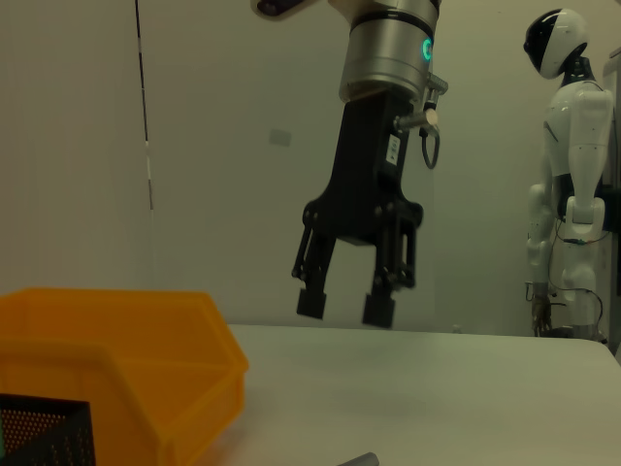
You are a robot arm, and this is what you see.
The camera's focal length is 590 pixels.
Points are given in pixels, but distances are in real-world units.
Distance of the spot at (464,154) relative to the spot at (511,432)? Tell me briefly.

Approximately 198 centimetres.

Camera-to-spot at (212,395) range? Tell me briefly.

I'd say 42 centimetres.

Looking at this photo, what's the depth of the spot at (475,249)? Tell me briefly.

It's about 237 centimetres away.

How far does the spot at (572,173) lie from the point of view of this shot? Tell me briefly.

Maybe 170 centimetres.

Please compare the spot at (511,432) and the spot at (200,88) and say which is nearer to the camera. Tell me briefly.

That's the spot at (511,432).

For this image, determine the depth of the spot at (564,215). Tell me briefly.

Close to 179 centimetres.

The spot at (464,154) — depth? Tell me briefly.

About 234 centimetres.

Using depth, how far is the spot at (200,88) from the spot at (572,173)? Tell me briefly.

About 127 centimetres.

